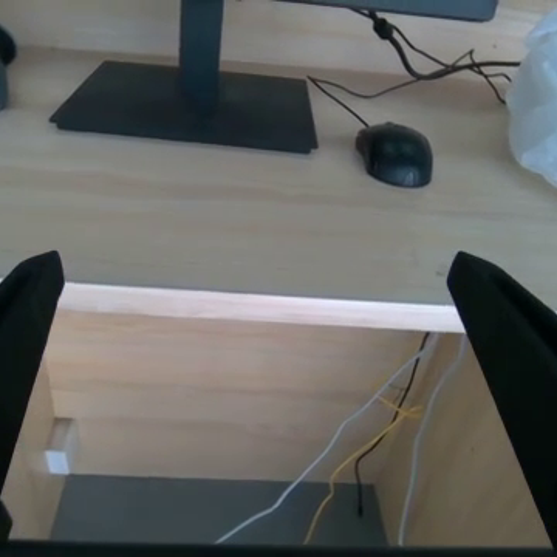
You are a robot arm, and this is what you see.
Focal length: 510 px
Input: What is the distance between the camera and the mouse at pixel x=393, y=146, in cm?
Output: 37.6
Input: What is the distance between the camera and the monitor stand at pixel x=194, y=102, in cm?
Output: 45.7
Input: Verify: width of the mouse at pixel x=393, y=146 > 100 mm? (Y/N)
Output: N
